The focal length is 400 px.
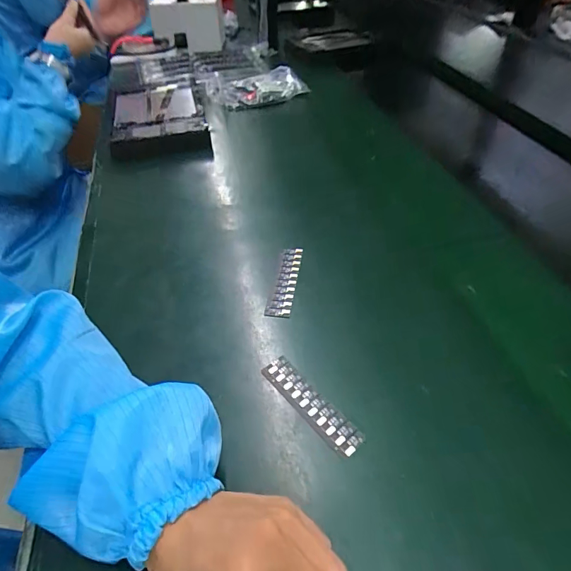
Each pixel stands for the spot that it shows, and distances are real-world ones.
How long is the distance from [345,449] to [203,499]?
109 mm

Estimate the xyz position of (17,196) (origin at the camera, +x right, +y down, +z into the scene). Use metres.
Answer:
(-0.398, -0.133, 0.594)

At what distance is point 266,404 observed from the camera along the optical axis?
32.1 centimetres

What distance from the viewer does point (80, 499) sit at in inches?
8.70

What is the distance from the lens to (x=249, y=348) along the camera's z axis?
35.4 cm

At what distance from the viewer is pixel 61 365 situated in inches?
10.51

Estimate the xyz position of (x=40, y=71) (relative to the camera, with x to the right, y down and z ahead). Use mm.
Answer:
(-353, -309, 577)

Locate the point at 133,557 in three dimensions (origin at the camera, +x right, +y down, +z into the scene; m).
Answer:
(-0.083, 0.149, 0.220)

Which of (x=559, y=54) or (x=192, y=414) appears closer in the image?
(x=192, y=414)

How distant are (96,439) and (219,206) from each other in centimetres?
34.4

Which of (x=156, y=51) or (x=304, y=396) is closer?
(x=304, y=396)

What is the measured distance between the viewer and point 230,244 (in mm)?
533

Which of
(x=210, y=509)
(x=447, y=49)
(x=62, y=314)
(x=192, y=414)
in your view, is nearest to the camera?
(x=210, y=509)

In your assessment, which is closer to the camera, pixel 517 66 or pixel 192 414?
pixel 192 414

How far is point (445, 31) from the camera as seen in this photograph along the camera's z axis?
1.331 m

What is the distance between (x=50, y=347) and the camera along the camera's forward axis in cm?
27.6

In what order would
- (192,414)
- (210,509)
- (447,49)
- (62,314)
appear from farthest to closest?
(447,49)
(62,314)
(192,414)
(210,509)

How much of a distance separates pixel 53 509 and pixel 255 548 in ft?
0.445

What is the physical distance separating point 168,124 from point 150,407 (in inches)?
19.52

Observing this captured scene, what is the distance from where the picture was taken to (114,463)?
22.9 cm

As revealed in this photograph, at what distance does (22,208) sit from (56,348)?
461 millimetres

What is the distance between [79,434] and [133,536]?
0.215ft

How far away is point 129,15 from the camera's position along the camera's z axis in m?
0.759
